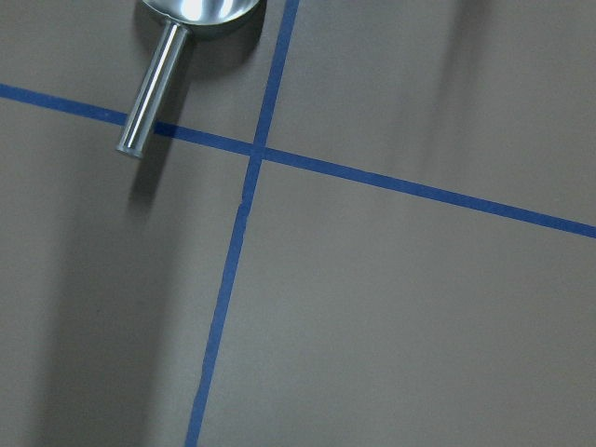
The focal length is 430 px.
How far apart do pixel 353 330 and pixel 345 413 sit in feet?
0.233

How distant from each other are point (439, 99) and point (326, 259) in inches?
6.43

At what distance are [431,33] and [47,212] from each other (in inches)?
13.33

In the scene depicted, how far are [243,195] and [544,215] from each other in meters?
0.260

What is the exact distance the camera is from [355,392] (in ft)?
1.193

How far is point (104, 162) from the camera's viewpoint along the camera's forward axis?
33.3cm

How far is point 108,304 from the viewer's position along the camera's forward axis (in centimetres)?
33.8

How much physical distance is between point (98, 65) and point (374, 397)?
0.348 metres

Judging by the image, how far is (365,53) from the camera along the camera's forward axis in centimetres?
35.1

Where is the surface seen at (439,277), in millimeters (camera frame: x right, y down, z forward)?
(119, 48, 367)

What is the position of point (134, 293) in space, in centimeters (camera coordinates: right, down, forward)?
(-13.0, 5.7, 34.0)

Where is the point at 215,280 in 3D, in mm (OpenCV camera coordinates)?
(-67, 47, 347)

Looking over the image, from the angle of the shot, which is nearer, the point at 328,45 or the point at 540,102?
the point at 328,45

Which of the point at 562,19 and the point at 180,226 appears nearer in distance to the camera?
the point at 180,226

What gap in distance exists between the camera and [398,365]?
367 mm

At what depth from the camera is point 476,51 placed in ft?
1.184

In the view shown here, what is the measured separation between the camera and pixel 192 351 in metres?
0.347

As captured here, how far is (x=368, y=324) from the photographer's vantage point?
36.2 cm

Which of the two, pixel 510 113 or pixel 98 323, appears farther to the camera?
pixel 510 113

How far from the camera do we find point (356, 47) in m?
0.350

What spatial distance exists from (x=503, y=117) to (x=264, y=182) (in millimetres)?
211
